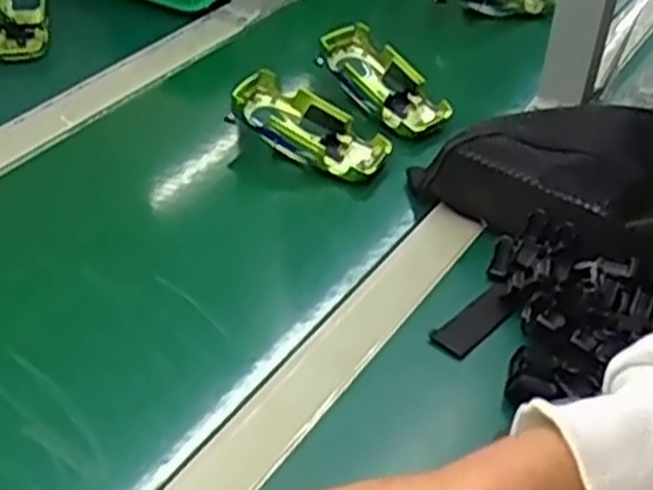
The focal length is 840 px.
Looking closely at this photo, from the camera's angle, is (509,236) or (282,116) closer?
(509,236)

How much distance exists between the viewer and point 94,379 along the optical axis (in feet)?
1.656

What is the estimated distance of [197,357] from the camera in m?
0.524

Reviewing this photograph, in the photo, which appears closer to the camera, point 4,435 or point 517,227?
point 4,435

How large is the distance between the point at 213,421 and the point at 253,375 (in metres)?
0.044

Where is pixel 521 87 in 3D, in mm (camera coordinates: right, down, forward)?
(176, -142, 761)

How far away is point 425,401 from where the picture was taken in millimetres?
495

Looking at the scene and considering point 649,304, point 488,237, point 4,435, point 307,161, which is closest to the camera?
point 4,435

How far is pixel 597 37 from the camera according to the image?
73.8cm

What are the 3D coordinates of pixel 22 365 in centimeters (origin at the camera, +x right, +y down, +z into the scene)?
(-18.7, 7.4, 50.9)

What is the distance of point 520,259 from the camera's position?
0.560m

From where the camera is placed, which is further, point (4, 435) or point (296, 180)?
point (296, 180)

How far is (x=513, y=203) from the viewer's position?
586 mm

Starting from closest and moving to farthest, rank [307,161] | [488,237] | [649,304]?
[649,304]
[488,237]
[307,161]

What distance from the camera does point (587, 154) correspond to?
56.8cm

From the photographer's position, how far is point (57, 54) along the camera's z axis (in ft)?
2.810

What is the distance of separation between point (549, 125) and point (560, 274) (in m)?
0.134

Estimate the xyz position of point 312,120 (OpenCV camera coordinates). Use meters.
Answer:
(-0.012, -0.105, 0.708)

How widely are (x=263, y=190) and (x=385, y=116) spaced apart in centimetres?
12.7

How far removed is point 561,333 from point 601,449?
0.277 m

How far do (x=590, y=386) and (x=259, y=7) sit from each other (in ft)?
1.860

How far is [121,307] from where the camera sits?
0.552 meters

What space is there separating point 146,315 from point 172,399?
7.1 cm
